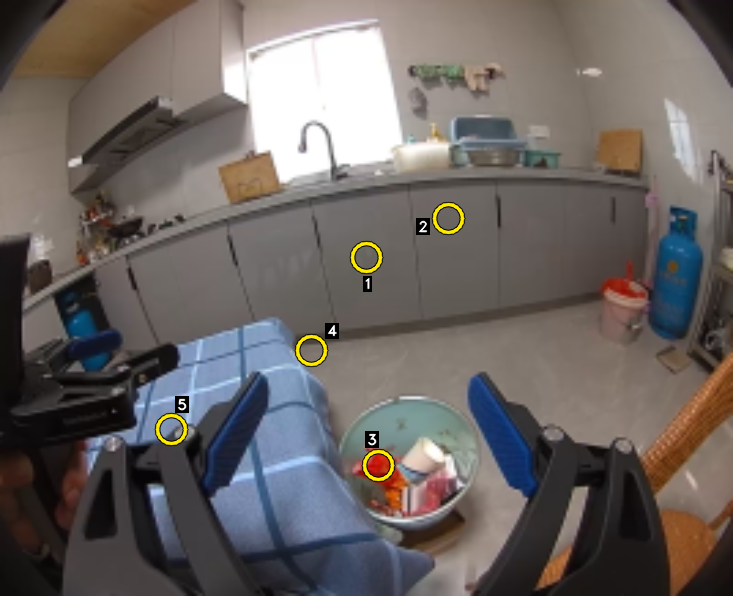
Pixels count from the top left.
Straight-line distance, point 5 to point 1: one hundred six centimetres.
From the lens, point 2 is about one hundred eighteen centimetres away.
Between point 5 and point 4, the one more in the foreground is point 5.
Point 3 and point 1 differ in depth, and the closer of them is point 3.
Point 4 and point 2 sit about ninety-three centimetres from each other.
